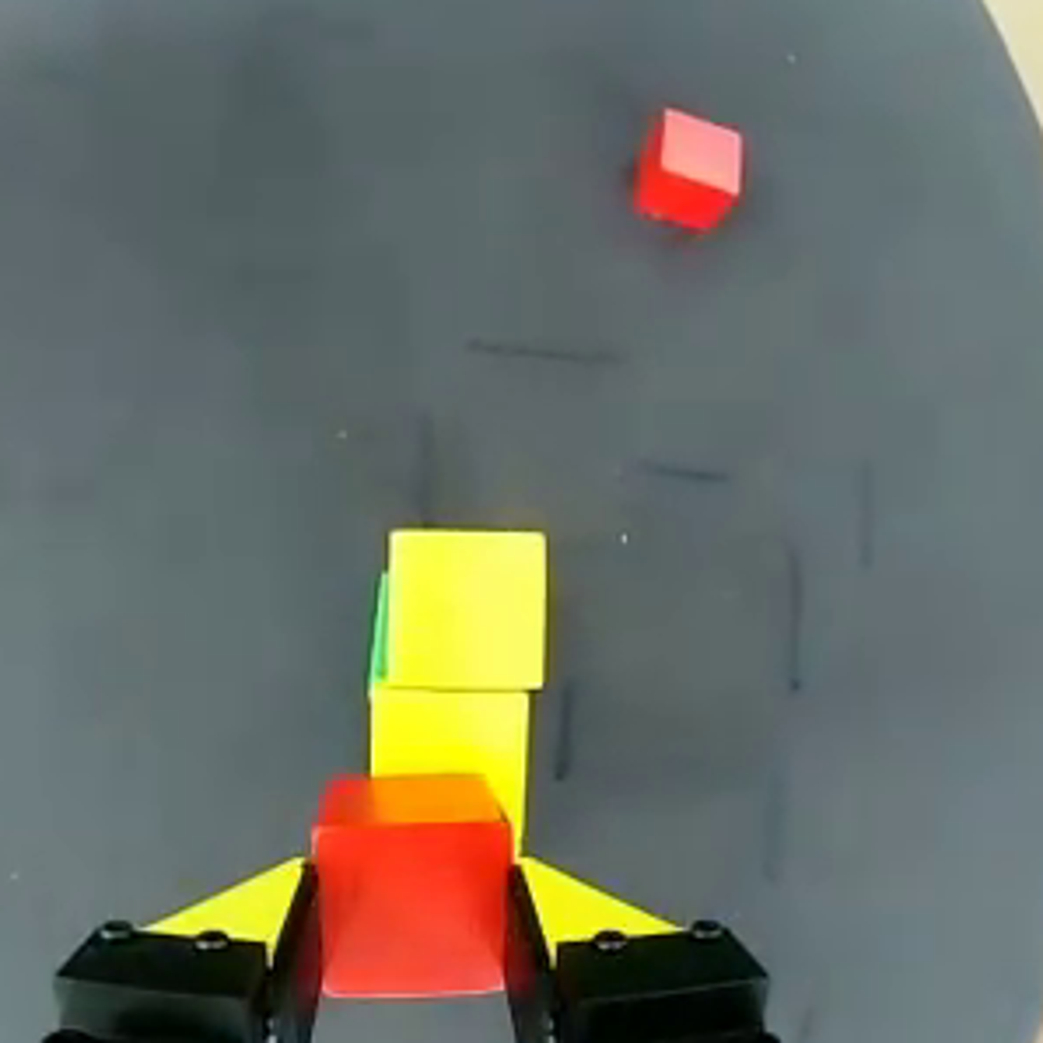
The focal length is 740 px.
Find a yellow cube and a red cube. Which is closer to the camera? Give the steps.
Yellow cube: pixel (467, 593), depth ≈ 13.9 cm
Red cube: pixel (691, 155), depth ≈ 20.8 cm
Depths: 13.9 < 20.8
Answer: yellow cube
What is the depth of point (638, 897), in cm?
23.0
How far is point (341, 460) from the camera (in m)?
0.228
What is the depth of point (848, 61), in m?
0.244
